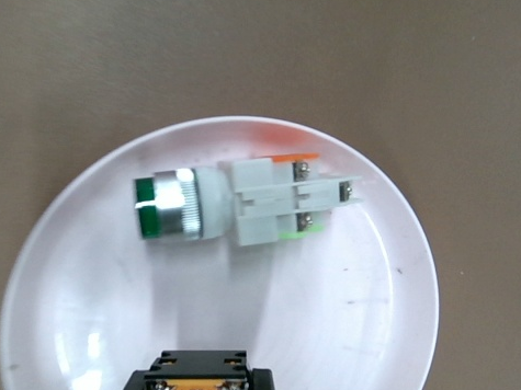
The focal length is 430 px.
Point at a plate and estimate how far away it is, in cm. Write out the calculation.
Pixel: (332, 308)
Endpoints: (9, 282), (434, 274)
Apparent size = sqrt((434 - 9)**2 + (282 - 274)**2) = 425 px
Physical size ~ 18.2 cm
Depth = focal length * physical size / apparent size = 430 * 18.2 / 425 = 18.4 cm
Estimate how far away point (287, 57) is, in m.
0.179
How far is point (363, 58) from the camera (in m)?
0.185
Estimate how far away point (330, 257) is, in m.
0.196
